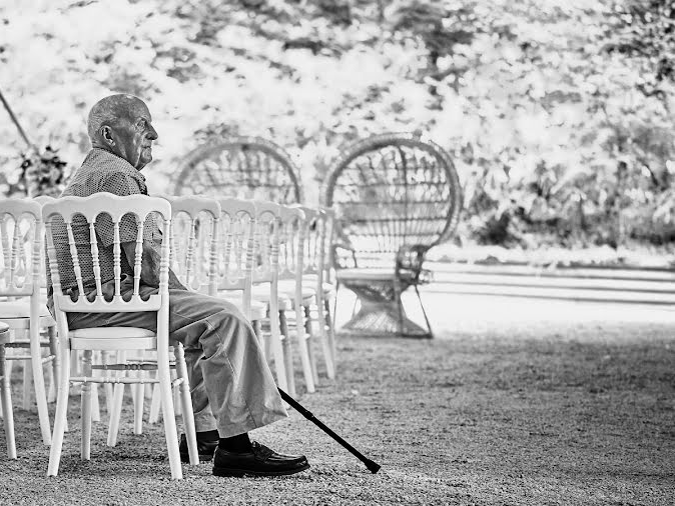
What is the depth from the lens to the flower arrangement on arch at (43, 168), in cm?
1203.1
